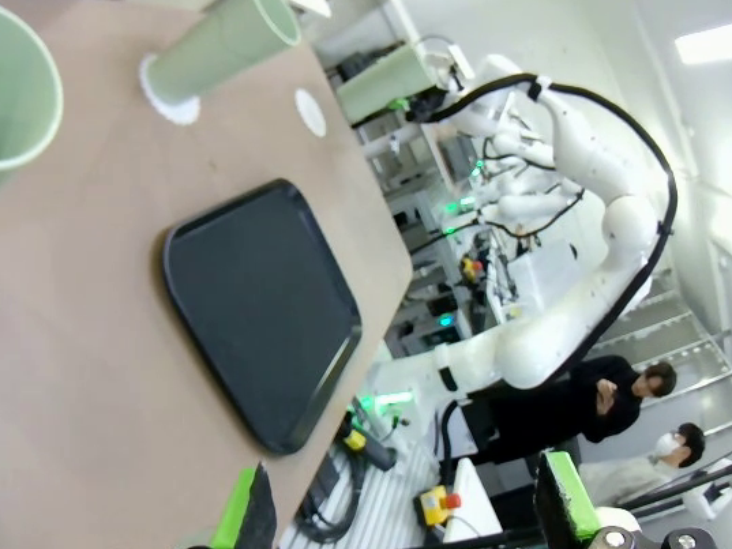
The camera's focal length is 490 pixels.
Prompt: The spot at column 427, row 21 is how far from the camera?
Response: About 438cm

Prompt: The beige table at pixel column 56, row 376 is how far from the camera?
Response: About 29cm

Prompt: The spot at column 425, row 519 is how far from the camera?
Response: About 103cm

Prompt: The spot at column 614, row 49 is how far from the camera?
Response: About 404cm

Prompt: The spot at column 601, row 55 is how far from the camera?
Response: About 428cm

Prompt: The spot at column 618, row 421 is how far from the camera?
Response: About 221cm

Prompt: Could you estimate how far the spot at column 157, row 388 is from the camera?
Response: About 38cm

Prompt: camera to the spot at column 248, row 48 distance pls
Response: About 46cm

